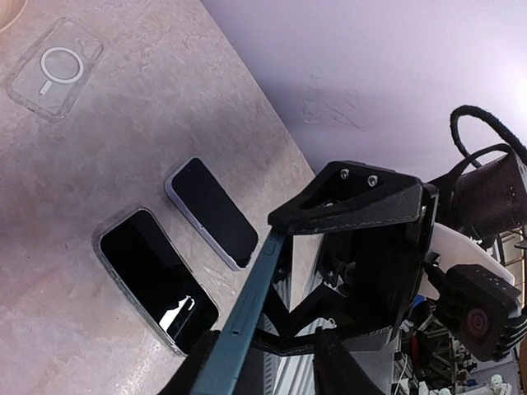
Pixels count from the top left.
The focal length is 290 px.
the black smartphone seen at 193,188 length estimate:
0.151 meters
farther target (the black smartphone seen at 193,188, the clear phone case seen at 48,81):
The black smartphone
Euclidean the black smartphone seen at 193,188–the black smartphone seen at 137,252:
0.115 meters
